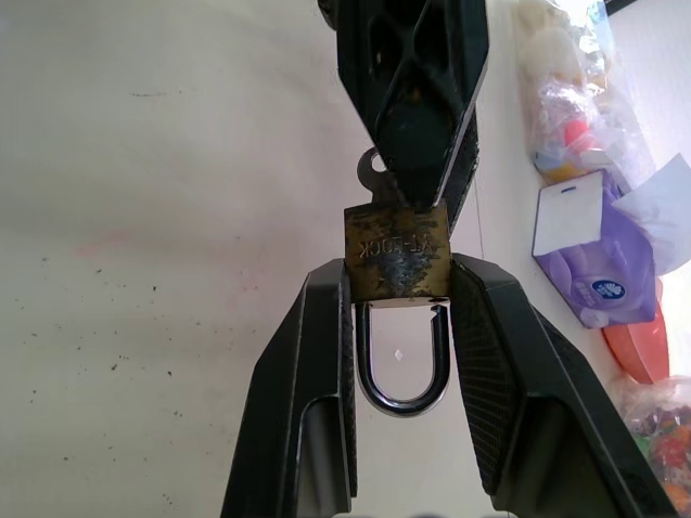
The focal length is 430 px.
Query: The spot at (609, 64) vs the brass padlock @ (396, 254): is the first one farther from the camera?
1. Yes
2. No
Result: 1
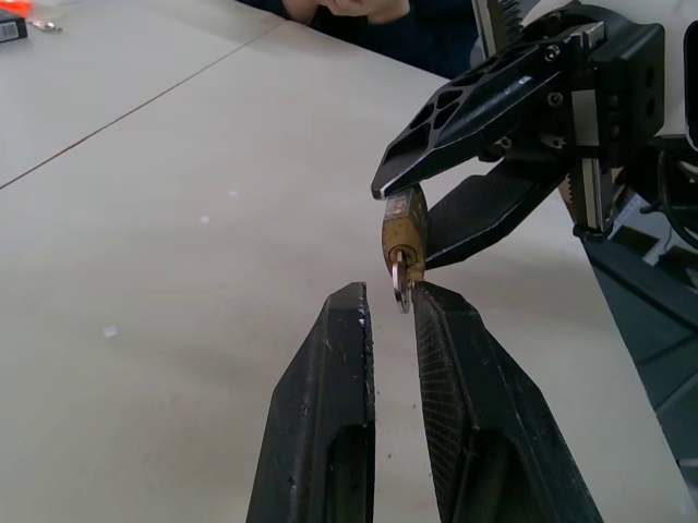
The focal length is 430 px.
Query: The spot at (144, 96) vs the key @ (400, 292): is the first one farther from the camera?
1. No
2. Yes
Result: 2
